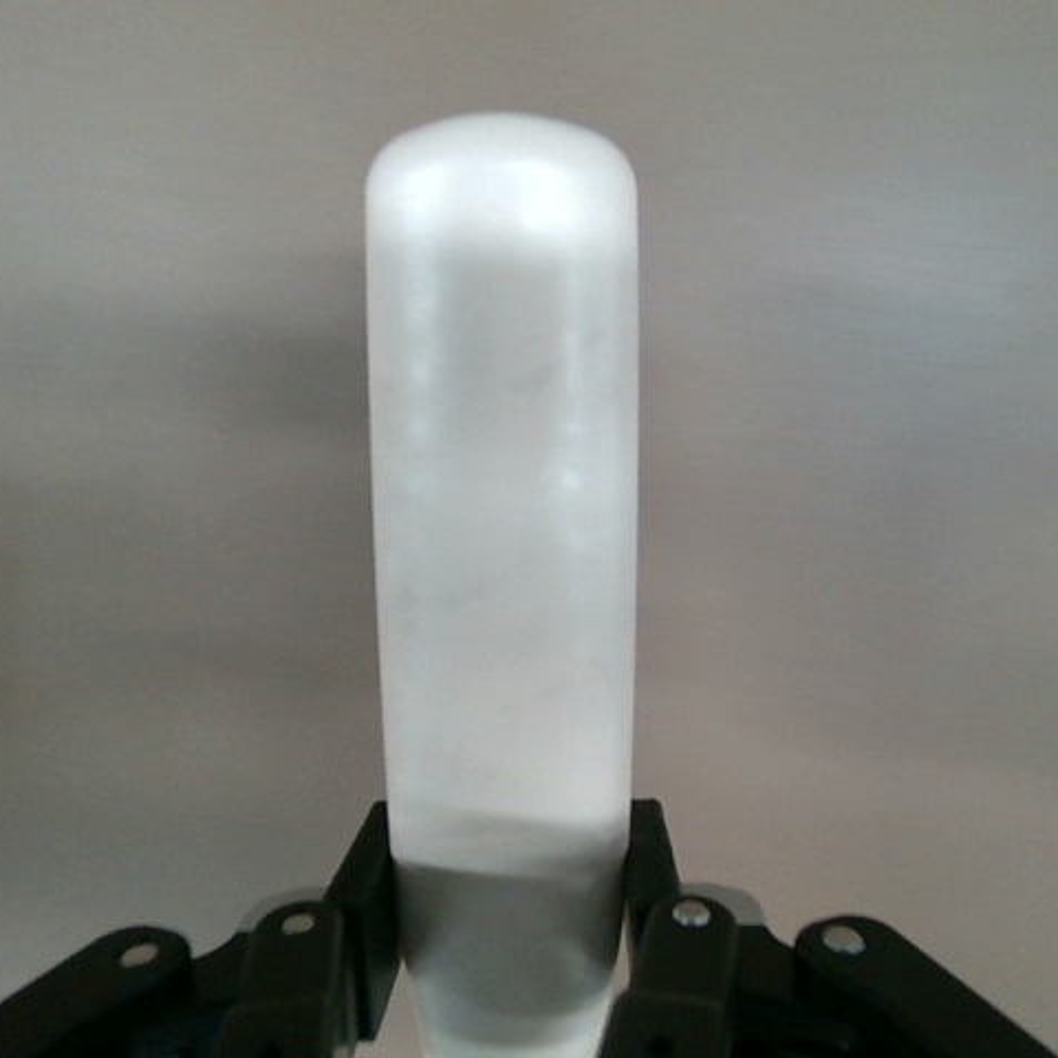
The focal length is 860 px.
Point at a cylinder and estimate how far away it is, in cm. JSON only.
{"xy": [501, 214], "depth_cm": 10.0}
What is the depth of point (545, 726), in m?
0.11
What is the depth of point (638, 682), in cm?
26.2
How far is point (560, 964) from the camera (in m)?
0.12
